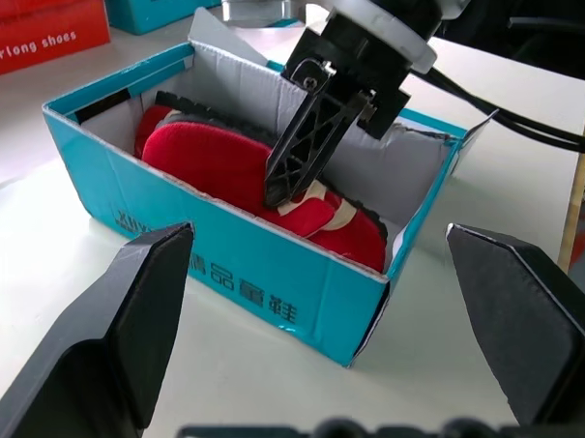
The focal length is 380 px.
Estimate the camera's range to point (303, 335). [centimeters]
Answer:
20.7cm.
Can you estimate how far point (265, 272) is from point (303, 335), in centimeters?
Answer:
4.6cm.
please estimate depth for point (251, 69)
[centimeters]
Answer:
27.9cm.
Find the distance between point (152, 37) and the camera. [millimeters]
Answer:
510mm.
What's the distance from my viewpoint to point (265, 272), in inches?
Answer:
7.4in.
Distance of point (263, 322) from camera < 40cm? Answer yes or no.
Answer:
Yes.
